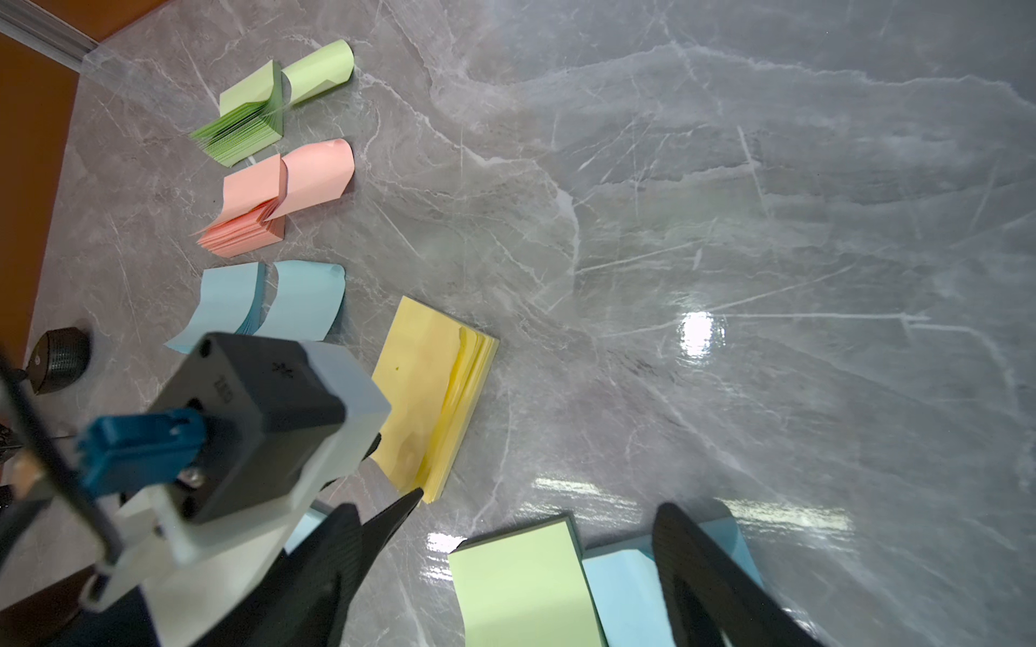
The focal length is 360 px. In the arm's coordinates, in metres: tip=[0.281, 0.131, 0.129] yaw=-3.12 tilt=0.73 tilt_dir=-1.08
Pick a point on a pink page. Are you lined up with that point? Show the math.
Pink page: at (321, 165)
Where the gripper would land if it went straight down: (588, 449)
Gap right in the image ≈ -0.217 m
Gap up in the image ≈ 0.203 m
Image right, in the arm's axes = (cos(yaw), sin(yaw)) = (cos(-3.12), sin(-3.12)) = (-1.000, -0.022)
Image up, in the arm's axes = (-sin(yaw), cos(yaw)) = (0.022, -1.000)
Move = gap right × image right + gap up × image up = -0.217 × (-1.000, -0.022) + 0.203 × (0.022, -1.000) = (0.221, -0.198) m
New position = tip + move = (0.281, 0.131) + (0.221, -0.198) = (0.502, -0.067) m
Length of the move = √(0.221² + (-0.198)²) = 0.297 m
Lined up (within 0.02 m)? 0.297 ≥ 0.02, so no
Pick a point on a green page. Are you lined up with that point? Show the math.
Green page: at (519, 580)
Where the gripper would land if it went straight down: (588, 449)
Gap right in the image ≈ -0.038 m
Gap up in the image ≈ -0.066 m
Image right, in the arm's axes = (cos(yaw), sin(yaw)) = (cos(-3.12), sin(-3.12)) = (-1.000, -0.022)
Image up, in the arm's axes = (-sin(yaw), cos(yaw)) = (0.022, -1.000)
Move = gap right × image right + gap up × image up = -0.038 × (-1.000, -0.022) + (-0.066) × (0.022, -1.000) = (0.037, 0.067) m
New position = tip + move = (0.281, 0.131) + (0.037, 0.067) = (0.318, 0.198) m
Length of the move = √(0.037² + 0.067²) = 0.077 m
Lined up (within 0.02 m)? 0.077 ≥ 0.02, so no
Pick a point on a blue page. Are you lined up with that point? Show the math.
Blue page: at (311, 284)
Where the gripper would land if it went straight down: (588, 449)
Gap right in the image ≈ -0.219 m
Gap up in the image ≈ 0.106 m
Image right, in the arm's axes = (cos(yaw), sin(yaw)) = (cos(-3.12), sin(-3.12)) = (-1.000, -0.022)
Image up, in the arm's axes = (-sin(yaw), cos(yaw)) = (0.022, -1.000)
Move = gap right × image right + gap up × image up = -0.219 × (-1.000, -0.022) + 0.106 × (0.022, -1.000) = (0.221, -0.101) m
New position = tip + move = (0.281, 0.131) + (0.221, -0.101) = (0.502, 0.030) m
Length of the move = √(0.221² + (-0.101)²) = 0.243 m
Lined up (within 0.02 m)? 0.243 ≥ 0.02, so no
